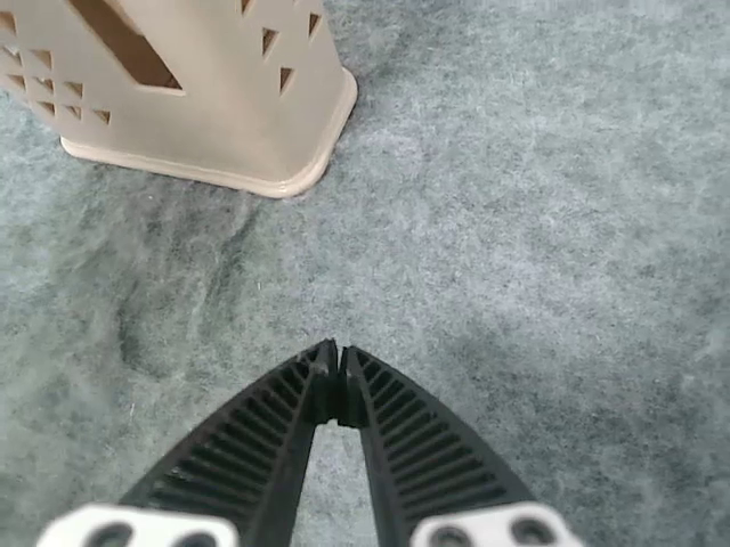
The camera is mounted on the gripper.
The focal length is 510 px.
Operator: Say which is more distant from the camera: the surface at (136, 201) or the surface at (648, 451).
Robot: surface at (136, 201)
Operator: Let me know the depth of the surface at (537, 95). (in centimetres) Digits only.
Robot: 21.0
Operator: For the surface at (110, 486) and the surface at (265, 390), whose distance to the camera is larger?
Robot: surface at (110, 486)
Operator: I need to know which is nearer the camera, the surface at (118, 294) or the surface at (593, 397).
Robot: surface at (593, 397)
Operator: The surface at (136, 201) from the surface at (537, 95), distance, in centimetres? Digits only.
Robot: 17.9
